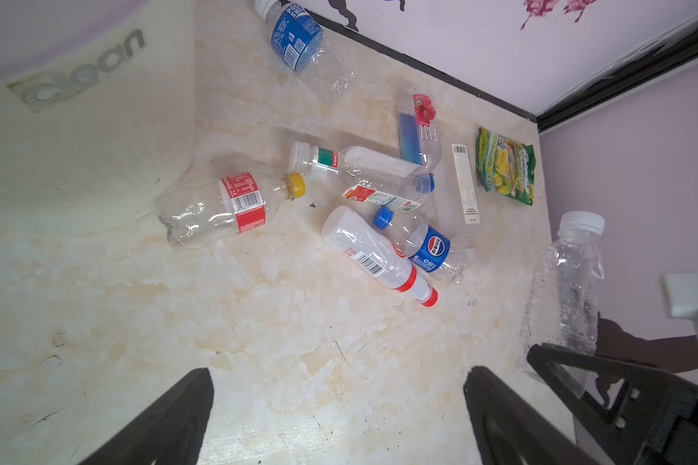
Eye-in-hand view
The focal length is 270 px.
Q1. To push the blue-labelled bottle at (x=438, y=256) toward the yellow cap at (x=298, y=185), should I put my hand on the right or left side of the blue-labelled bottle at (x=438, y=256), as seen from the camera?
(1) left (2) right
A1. 2

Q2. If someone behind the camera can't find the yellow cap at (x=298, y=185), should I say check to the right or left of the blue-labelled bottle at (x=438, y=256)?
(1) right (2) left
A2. 2

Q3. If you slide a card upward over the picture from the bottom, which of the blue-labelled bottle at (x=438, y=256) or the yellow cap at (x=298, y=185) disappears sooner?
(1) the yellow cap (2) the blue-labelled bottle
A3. 2

